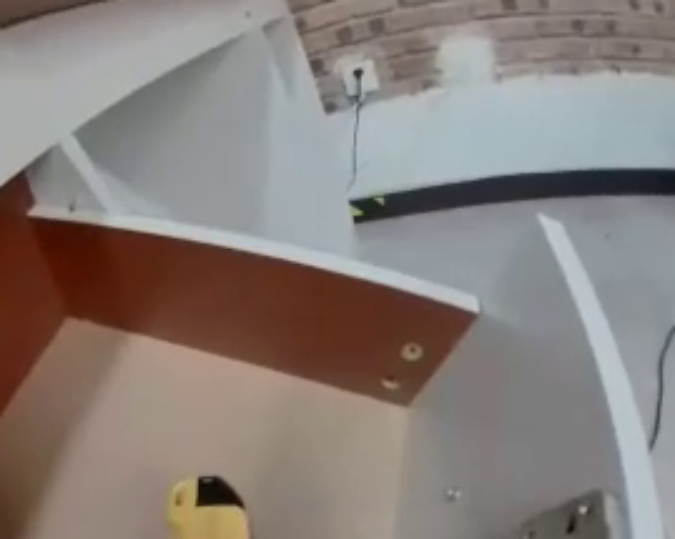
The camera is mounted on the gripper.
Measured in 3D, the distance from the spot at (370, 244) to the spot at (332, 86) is 0.47 m.
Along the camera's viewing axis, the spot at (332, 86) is 1.13 m out.
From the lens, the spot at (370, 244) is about 1.24 m away.
